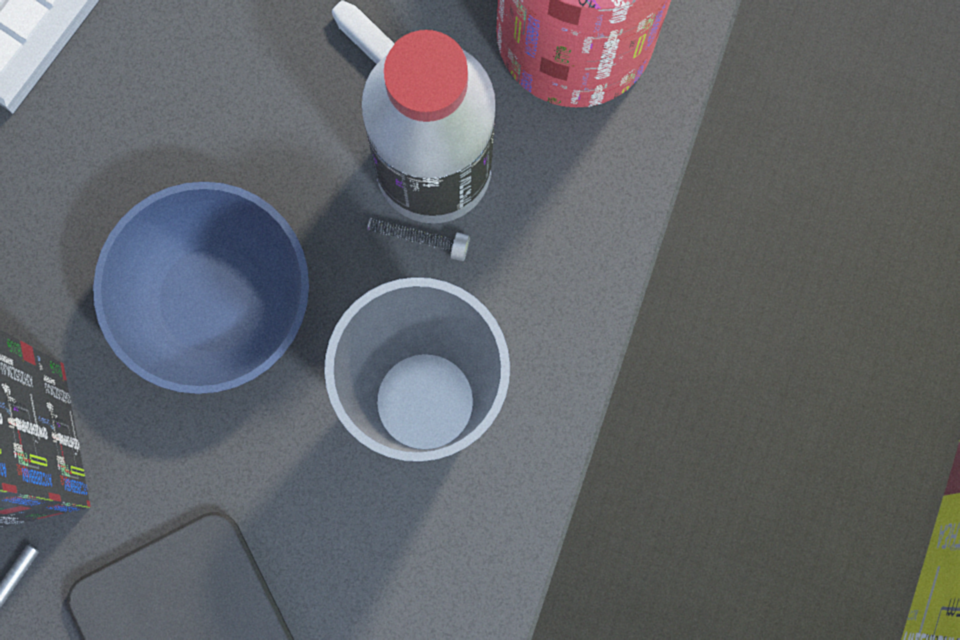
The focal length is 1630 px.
Can you estimate how far the bottle at (430, 127) is from the bowl at (201, 287), in millimeters? 156 mm
From where this photo was taken, how far away is the bottle at (430, 127), in millimeters? 593 mm
depth of point (577, 276)
Report lengths in millimeters. 703 mm
Please tell me the depth of point (722, 404) as seen from the camera. Report lengths in millimeters. 1420 mm
